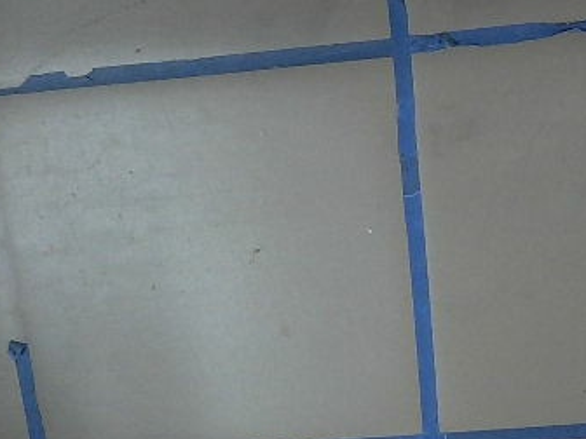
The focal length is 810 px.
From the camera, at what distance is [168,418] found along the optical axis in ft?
1.684

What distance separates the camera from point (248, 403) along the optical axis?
0.504 m

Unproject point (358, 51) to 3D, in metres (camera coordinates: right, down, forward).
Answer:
(0.036, -0.093, 0.444)

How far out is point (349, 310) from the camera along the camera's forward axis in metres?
0.482

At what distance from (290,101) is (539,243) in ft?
0.541

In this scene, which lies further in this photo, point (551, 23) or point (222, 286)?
point (222, 286)

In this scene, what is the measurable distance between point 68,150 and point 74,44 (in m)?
0.061

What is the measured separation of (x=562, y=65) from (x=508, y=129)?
1.80 inches

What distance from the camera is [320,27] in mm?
443

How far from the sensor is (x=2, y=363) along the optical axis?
0.516 metres

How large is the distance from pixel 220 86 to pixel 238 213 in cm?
7.4

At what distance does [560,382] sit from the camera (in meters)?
0.478

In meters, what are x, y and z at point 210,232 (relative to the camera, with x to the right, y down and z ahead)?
(-0.048, 0.008, 0.480)

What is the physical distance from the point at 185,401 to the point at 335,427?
0.094 meters

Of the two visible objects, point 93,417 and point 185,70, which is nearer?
point 185,70

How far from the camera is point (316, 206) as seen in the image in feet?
1.537

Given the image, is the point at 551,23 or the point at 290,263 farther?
the point at 290,263

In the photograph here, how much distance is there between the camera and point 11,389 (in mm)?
520

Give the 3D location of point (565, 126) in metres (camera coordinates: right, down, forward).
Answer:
(0.153, -0.052, 0.441)

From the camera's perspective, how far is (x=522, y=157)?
1.469 ft

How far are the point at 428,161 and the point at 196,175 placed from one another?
5.28 inches
